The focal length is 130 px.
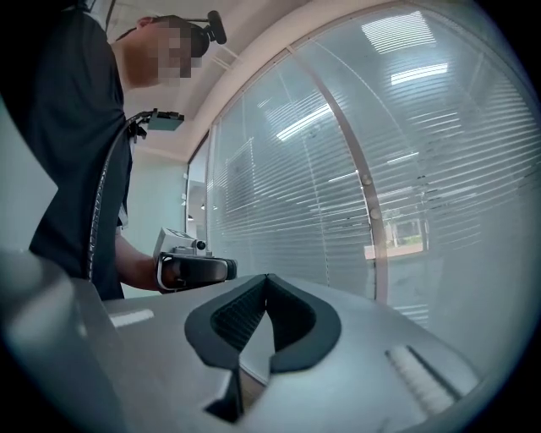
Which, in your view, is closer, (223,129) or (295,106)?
(295,106)

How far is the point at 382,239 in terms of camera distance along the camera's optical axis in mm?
264

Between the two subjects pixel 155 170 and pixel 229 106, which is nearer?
pixel 229 106

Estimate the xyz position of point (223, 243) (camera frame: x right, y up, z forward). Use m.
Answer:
(-0.315, -0.212, 0.845)

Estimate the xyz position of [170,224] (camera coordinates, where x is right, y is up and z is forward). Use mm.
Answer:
(-1406, -169, 1552)

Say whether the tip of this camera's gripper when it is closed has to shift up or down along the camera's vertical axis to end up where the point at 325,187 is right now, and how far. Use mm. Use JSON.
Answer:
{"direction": "up", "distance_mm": 143}

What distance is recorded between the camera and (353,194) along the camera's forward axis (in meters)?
0.349

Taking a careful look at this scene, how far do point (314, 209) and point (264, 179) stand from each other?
30.7 cm

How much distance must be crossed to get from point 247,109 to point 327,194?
0.909 meters

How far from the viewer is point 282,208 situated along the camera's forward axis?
0.543 meters

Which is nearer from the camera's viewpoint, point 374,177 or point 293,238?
point 374,177

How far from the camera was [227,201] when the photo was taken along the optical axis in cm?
84.8

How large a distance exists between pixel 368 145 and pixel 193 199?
212.9cm

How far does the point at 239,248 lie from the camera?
719mm

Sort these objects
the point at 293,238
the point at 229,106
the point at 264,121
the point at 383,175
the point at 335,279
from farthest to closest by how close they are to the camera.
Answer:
the point at 229,106, the point at 264,121, the point at 293,238, the point at 335,279, the point at 383,175

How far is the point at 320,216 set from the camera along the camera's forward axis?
428 millimetres

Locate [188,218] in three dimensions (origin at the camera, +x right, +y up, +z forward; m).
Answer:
(-1.202, -0.088, 1.712)

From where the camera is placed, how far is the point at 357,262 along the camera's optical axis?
0.326 meters

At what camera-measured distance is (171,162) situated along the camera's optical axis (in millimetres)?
1711

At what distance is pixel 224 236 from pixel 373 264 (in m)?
0.820

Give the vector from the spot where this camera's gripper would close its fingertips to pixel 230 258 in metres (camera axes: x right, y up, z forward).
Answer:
(-0.242, -0.242, 0.672)

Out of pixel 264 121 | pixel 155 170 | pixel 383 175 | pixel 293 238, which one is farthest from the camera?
pixel 155 170

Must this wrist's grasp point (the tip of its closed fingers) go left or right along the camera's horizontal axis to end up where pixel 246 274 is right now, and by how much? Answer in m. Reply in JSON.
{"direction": "left", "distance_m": 0.118}

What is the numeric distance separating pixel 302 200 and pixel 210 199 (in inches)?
33.34

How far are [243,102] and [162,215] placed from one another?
5.704ft

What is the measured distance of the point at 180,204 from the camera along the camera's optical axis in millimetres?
1699

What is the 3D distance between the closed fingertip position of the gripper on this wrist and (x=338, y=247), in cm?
35.9
